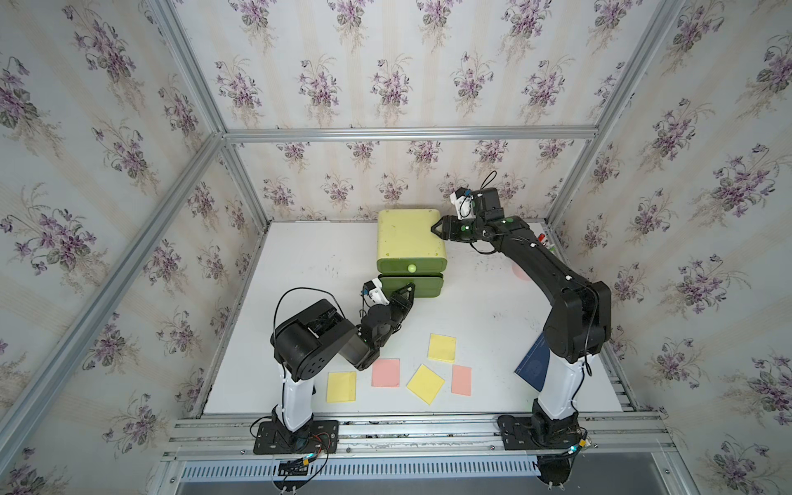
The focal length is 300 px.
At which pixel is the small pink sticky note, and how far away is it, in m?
(461, 378), 0.851 m
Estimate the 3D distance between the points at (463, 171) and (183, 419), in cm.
114.0
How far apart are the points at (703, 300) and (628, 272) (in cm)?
21.2
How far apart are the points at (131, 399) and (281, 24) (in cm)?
94.3
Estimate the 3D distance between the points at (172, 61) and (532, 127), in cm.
104.0
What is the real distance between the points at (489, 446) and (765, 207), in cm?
76.6
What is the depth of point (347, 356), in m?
0.644
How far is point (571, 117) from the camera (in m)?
0.953
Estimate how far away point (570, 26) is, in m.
0.779
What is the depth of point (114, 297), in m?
0.569
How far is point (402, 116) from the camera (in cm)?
95.1
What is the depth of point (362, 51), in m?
0.816
